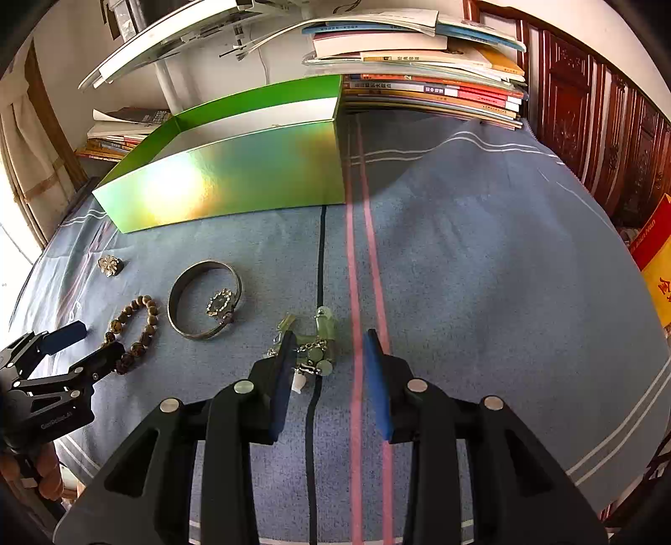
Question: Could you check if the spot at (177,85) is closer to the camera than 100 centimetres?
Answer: Yes

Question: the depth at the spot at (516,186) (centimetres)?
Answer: Roughly 19.2 centimetres

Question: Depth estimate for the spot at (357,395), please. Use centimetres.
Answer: Roughly 11.6 centimetres

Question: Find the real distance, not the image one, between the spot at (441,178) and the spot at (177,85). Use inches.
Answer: Roughly 25.9 inches

